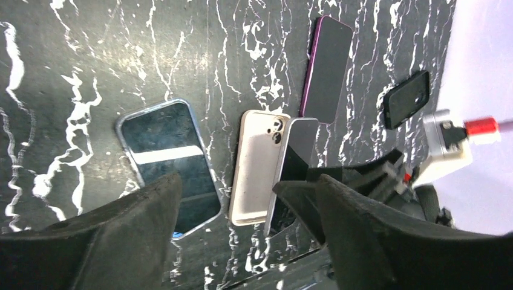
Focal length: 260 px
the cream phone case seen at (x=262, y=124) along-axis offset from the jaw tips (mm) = 160
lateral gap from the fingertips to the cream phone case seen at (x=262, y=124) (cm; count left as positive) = -1.7
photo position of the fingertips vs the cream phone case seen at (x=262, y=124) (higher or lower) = lower
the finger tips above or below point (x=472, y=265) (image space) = above
